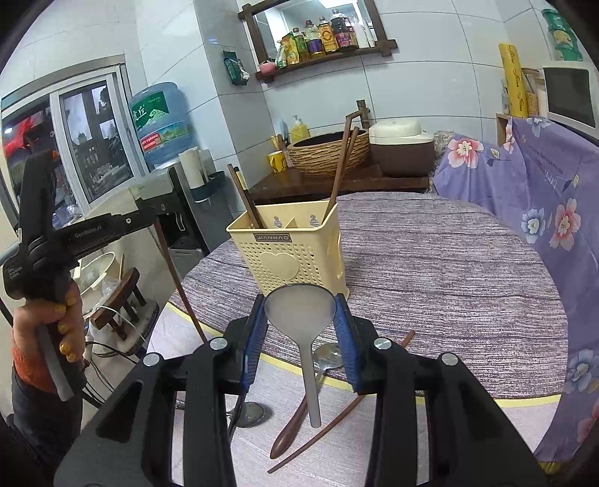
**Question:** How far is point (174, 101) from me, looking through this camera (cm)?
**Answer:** approx. 80.2 centimeters

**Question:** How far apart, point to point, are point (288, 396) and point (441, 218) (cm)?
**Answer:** approx. 46.0 centimeters

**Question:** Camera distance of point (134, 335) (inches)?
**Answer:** approx. 21.2 inches

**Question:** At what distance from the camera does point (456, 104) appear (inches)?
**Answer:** approx. 31.4 inches

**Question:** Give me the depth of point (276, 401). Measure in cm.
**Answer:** approx. 23.0 centimeters

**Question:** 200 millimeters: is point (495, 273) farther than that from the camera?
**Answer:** yes

